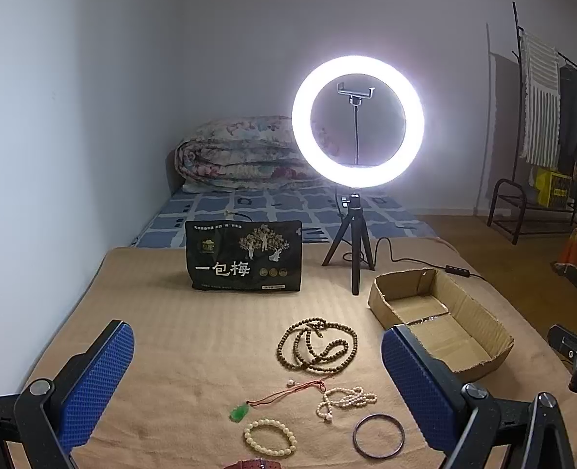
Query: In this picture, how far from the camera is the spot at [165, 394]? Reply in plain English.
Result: 0.351m or so.
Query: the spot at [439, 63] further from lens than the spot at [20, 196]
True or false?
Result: true
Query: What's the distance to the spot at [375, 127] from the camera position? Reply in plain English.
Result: 0.536m from the camera.
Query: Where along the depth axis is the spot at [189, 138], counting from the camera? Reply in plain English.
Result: Around 1.203m.
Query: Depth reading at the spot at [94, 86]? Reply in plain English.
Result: About 0.563m from the camera.
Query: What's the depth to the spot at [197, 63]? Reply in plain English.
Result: Around 1.425m.
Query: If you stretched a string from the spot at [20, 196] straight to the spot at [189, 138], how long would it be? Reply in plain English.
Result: The distance is about 0.928m.
